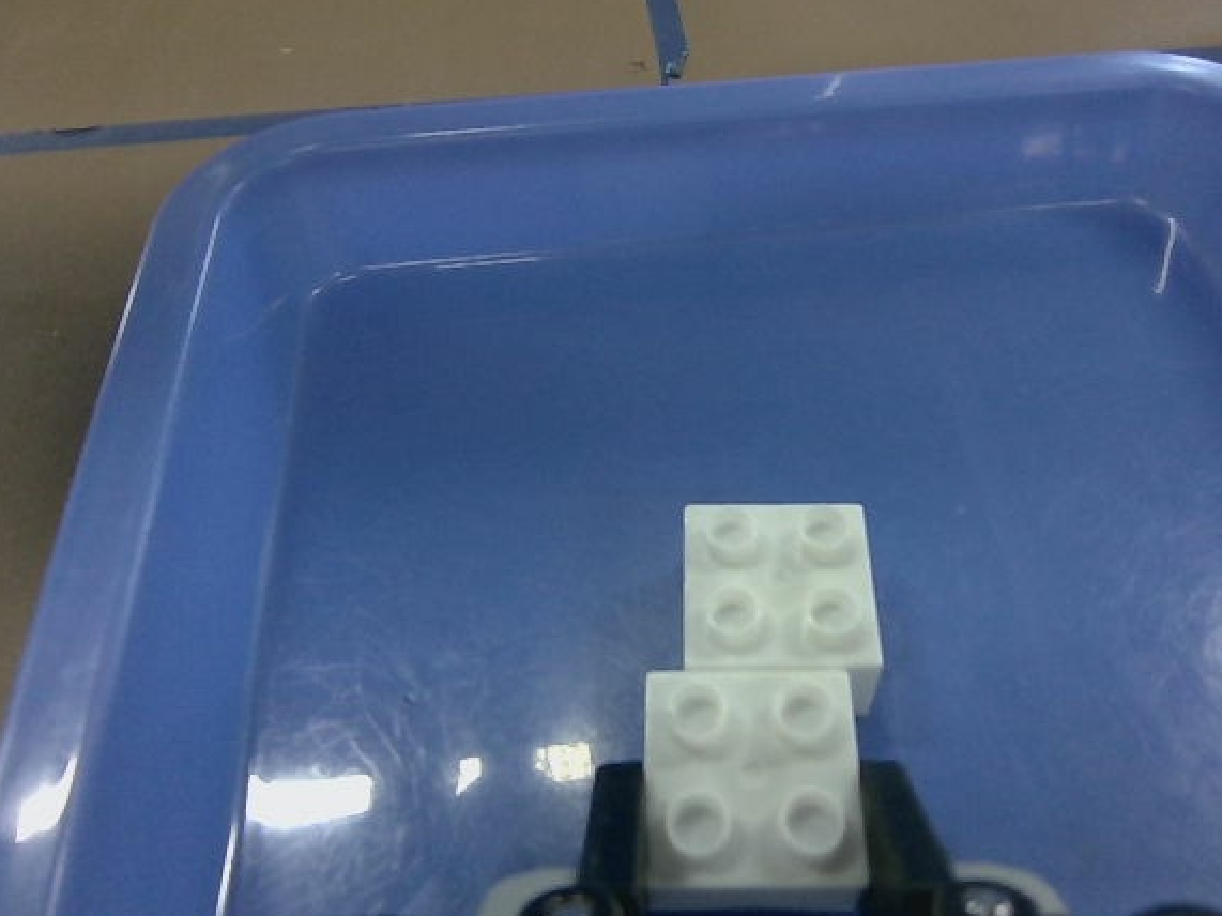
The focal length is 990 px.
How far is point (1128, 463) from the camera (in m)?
0.21
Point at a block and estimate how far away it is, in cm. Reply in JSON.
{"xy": [750, 754], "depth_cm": 14.2}
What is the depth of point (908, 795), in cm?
14.0
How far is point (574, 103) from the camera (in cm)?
23.4
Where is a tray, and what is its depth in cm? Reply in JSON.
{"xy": [1021, 307], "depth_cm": 23.5}
